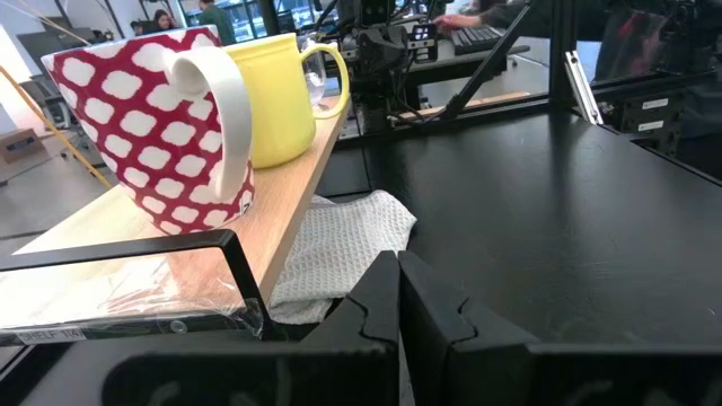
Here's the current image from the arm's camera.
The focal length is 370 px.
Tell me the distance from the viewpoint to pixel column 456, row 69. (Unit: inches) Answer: 41
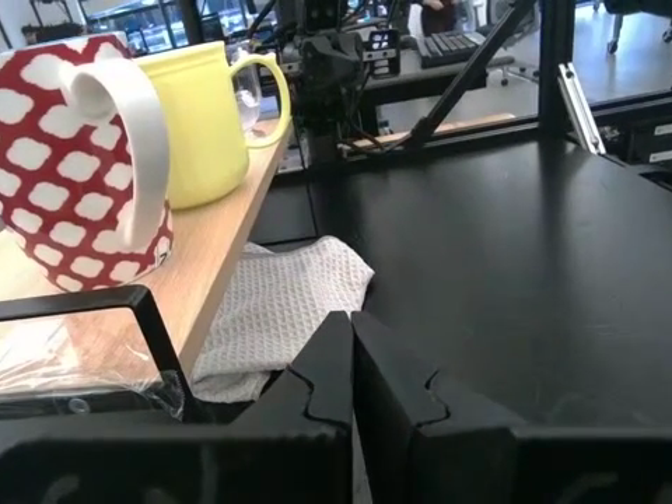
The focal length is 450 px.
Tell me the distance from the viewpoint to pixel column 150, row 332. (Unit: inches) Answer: 5
